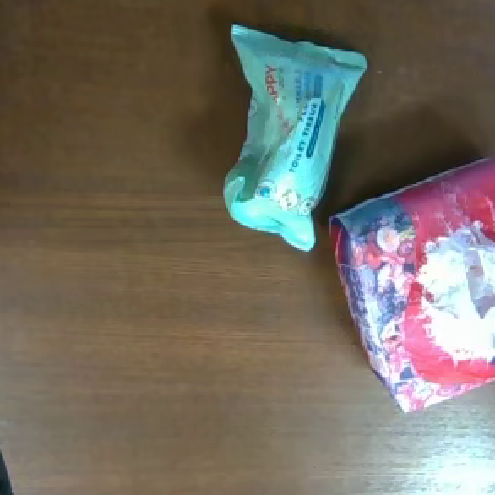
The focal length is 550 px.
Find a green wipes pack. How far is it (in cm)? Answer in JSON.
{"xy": [301, 75], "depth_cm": 31.3}
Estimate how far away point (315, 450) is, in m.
0.398
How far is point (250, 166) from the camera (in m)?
0.317
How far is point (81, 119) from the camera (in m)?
0.339
